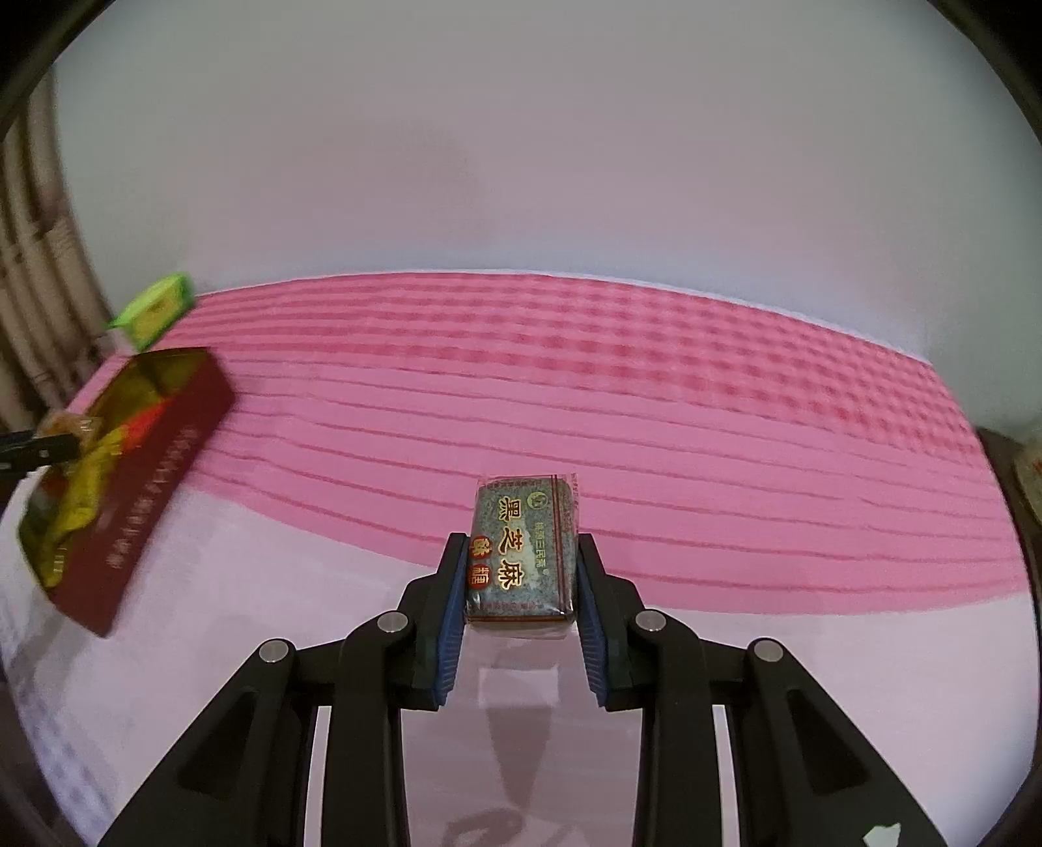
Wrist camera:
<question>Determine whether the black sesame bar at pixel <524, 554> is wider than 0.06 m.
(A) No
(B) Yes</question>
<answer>A</answer>
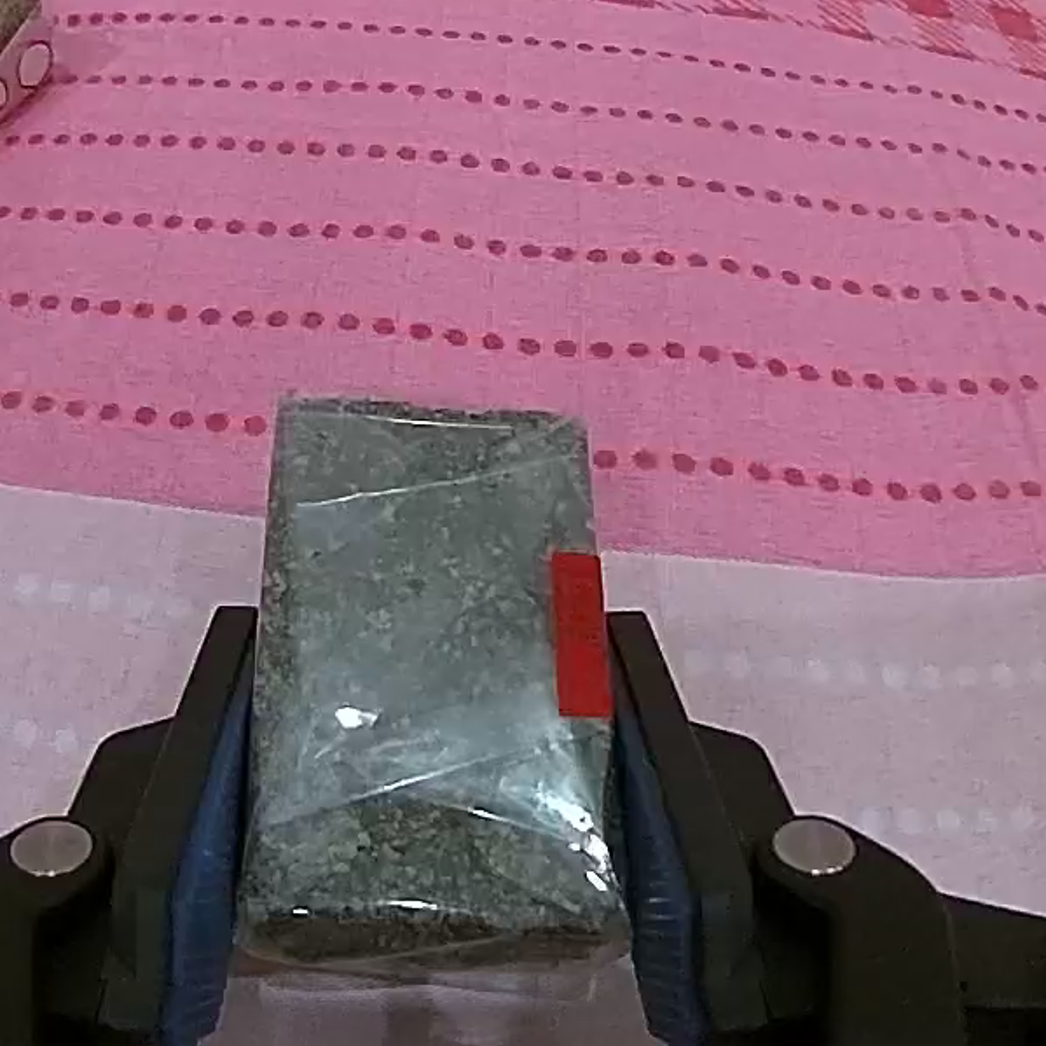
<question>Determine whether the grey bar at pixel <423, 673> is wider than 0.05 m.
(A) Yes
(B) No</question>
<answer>B</answer>
